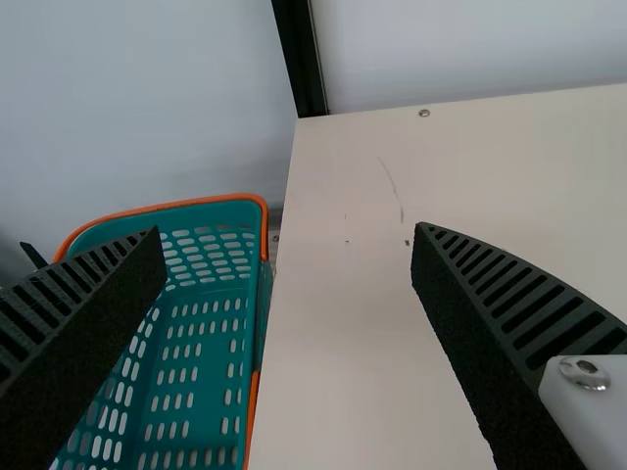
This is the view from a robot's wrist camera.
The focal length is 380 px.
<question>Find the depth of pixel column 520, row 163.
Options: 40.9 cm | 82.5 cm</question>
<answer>40.9 cm</answer>
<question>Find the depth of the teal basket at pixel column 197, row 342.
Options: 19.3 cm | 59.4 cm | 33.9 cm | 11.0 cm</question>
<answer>59.4 cm</answer>
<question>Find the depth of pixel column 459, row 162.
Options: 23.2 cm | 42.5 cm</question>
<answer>42.5 cm</answer>
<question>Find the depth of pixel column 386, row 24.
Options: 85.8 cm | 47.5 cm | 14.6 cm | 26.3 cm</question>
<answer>47.5 cm</answer>
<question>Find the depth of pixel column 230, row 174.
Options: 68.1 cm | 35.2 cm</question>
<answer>68.1 cm</answer>
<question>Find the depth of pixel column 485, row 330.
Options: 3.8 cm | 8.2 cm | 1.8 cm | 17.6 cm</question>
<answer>8.2 cm</answer>
